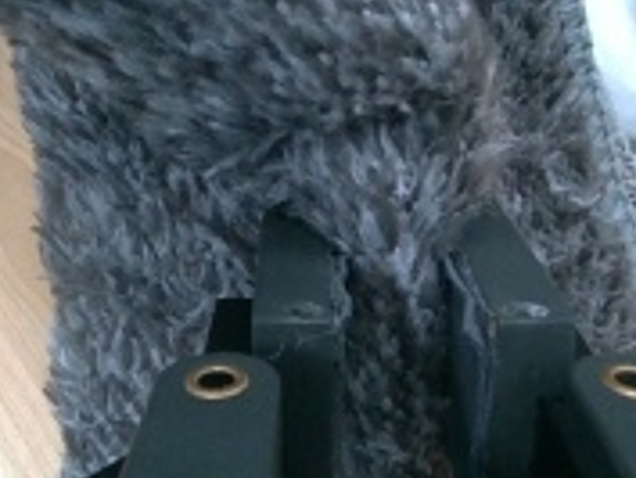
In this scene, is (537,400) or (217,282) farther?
(217,282)

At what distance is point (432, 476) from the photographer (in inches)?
3.67

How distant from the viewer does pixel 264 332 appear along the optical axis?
7.7cm

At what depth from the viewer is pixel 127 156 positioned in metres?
0.103

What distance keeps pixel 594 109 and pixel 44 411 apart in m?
0.191

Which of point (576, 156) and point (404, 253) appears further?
point (576, 156)

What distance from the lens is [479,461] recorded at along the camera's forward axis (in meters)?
0.080

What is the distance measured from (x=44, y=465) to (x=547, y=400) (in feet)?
0.636

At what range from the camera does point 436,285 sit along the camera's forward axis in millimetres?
90

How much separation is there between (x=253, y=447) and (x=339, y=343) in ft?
0.067

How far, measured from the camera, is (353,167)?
0.294 feet

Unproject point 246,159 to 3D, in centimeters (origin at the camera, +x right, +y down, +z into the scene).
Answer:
(-0.9, -1.0, 9.5)

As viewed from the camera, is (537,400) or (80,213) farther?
(80,213)

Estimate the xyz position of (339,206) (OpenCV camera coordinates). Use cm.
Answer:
(0.3, -0.4, 9.1)

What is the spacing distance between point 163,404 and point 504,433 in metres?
0.034

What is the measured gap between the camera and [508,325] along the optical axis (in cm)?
7.5

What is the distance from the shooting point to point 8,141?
27.9cm

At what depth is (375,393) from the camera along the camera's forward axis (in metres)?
0.092

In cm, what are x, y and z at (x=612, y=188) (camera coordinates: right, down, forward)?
(4.4, -0.8, 11.7)

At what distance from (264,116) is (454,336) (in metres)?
0.033
